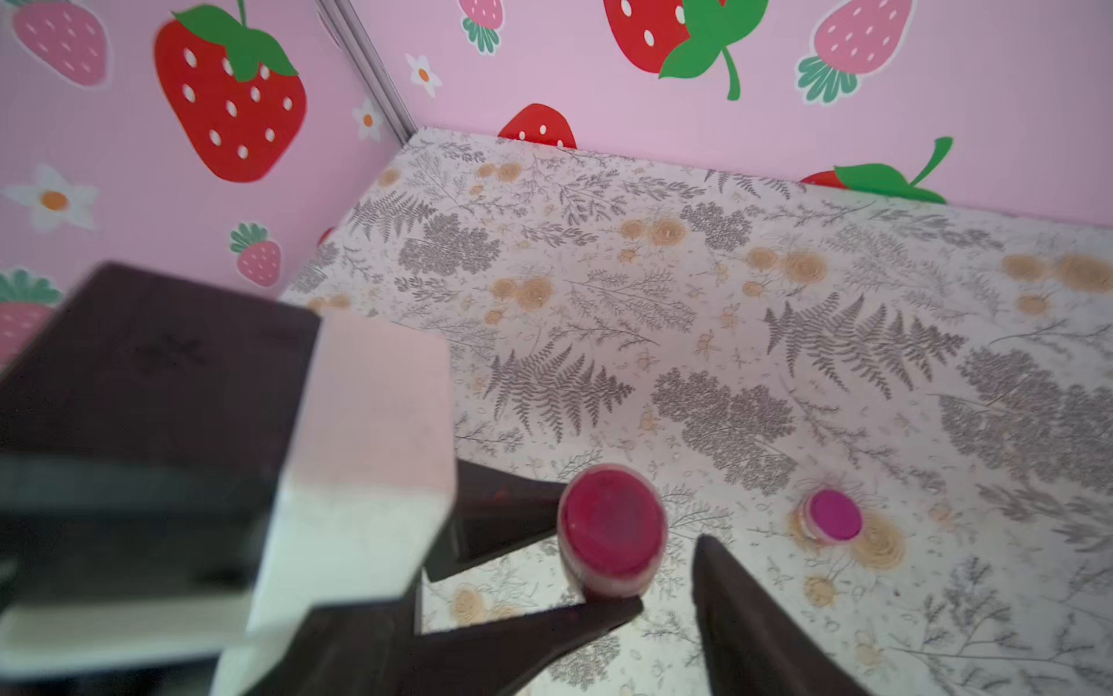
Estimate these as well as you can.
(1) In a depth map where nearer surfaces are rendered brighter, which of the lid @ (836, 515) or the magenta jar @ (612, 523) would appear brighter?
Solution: The magenta jar.
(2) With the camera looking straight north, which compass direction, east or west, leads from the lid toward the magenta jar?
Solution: West.
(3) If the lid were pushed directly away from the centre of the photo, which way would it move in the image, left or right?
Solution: Right.
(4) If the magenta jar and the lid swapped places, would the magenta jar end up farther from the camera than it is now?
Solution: Yes.
